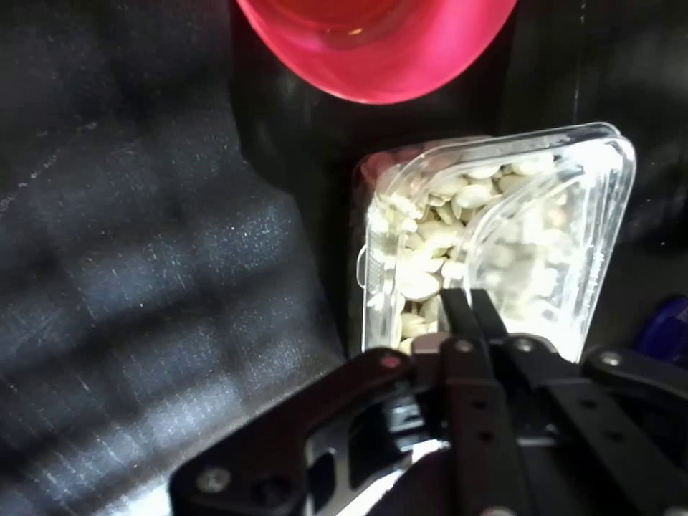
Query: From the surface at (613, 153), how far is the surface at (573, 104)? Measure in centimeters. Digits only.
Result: 8.3
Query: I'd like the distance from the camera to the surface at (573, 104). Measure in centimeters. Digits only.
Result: 30.4
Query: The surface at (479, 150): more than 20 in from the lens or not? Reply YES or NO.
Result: NO
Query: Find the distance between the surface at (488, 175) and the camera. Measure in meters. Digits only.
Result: 0.239
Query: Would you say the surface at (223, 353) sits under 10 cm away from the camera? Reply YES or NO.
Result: NO
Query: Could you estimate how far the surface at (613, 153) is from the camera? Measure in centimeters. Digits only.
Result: 23.5
